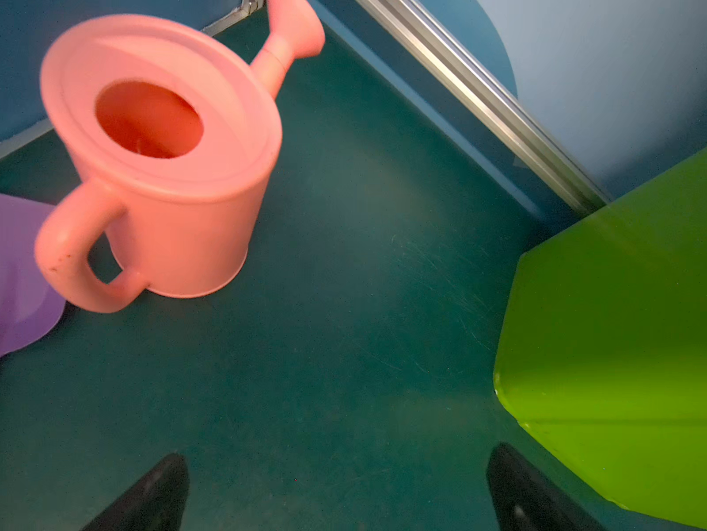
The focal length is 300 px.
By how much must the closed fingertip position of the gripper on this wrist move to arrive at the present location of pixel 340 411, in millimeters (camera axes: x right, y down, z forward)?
(-4, 52, 140)

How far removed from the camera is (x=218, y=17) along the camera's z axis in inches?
14.07

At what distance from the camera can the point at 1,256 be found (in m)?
0.161

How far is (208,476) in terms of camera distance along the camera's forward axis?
17.4 centimetres

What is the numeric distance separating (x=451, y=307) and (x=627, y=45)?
297mm

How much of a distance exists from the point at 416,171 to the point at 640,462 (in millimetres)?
334

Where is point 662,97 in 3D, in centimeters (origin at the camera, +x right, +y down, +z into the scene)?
(31.9, -16.2, 34.7)

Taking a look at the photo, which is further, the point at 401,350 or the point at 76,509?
the point at 401,350

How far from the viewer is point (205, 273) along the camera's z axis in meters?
0.185

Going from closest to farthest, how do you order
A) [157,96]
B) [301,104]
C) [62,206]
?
[62,206], [157,96], [301,104]

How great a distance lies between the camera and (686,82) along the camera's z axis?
0.334 meters

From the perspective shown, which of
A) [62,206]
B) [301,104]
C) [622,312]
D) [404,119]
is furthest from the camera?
[404,119]

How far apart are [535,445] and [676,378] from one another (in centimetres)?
15.2

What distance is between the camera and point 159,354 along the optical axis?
0.187 meters

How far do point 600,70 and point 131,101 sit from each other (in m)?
0.439

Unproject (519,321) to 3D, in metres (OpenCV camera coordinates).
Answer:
(0.187, 0.061, 0.346)

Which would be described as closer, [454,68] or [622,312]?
[622,312]

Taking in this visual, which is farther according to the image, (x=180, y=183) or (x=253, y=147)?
(x=253, y=147)

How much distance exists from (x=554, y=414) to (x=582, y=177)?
26.7 cm

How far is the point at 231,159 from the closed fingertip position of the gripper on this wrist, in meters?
0.121

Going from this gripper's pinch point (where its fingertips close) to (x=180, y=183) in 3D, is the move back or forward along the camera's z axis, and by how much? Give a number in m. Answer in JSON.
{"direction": "forward", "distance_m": 0.030}

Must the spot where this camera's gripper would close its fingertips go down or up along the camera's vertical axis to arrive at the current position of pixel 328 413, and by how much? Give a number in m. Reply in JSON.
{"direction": "down", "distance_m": 0.051}

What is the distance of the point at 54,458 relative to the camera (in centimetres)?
14.5

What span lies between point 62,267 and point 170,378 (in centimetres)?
10.3

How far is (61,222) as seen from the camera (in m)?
0.108

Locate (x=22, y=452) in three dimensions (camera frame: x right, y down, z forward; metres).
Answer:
(-0.179, 0.093, 0.140)

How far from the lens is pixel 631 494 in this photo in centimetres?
28.6
